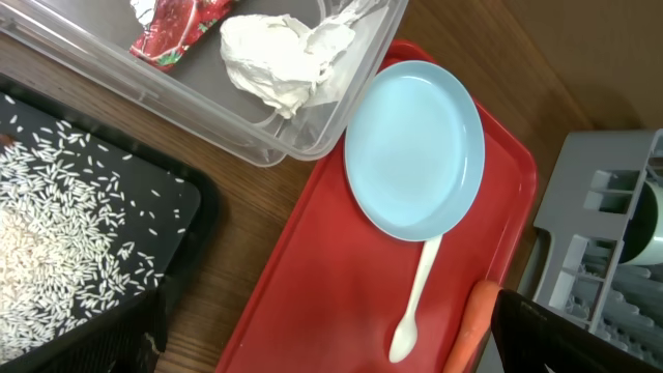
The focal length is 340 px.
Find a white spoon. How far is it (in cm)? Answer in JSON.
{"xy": [404, 341], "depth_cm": 36.6}
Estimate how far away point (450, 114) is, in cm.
37.6
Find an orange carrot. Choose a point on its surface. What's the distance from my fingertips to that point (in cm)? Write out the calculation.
Where the fingertips would meet: at (328, 306), depth: about 9.5 cm
Orange carrot: at (474, 324), depth: about 39.5 cm
Forward = object depth - fingertip depth = 39.5 - 9.5 = 30.0 cm
Right of the fingertips: about 17.0 cm
Down from the fingertips: about 12.9 cm
Straight-line distance = sqrt(forward^2 + right^2 + down^2) = sqrt(30.0^2 + 17.0^2 + 12.9^2) = 36.8 cm
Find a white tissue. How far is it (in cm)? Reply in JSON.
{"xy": [280, 55], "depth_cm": 24.0}
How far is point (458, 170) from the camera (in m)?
0.386
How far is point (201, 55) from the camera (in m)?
0.262
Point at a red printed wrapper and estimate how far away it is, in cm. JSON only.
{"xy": [184, 17], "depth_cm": 24.5}
